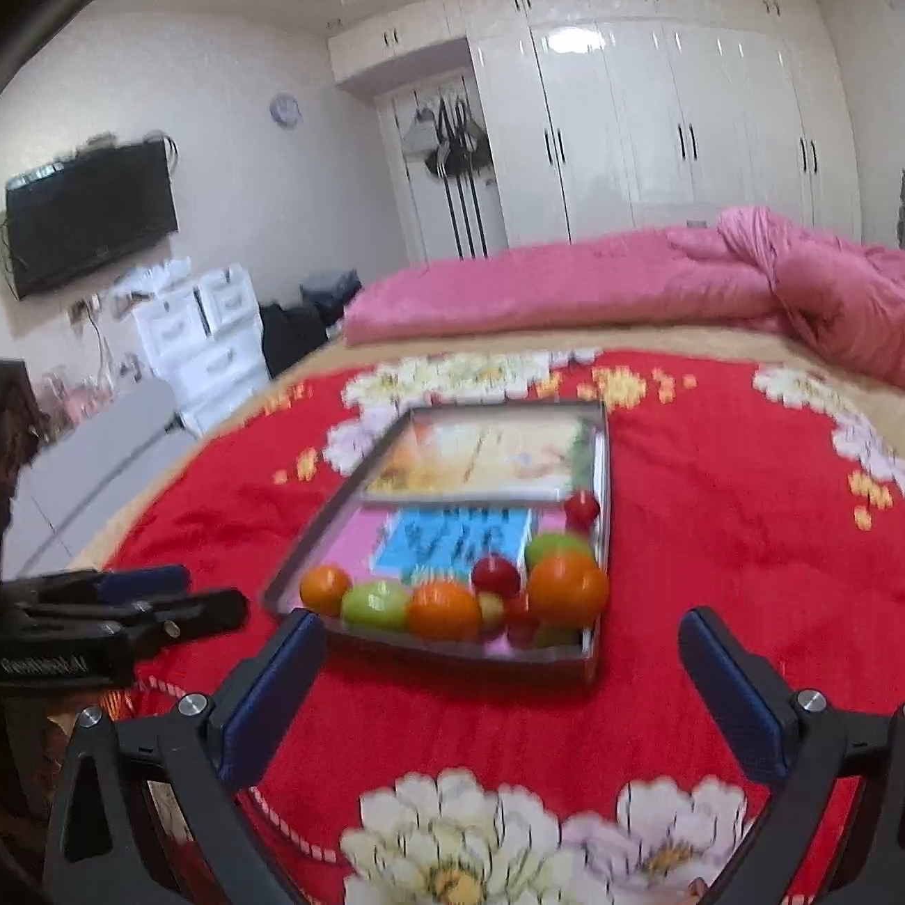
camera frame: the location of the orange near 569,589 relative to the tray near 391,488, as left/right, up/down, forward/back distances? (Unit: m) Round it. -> right by 0.13 metres, down by 0.05 metres, back by 0.18 metres
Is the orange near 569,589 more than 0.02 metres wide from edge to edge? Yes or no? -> yes
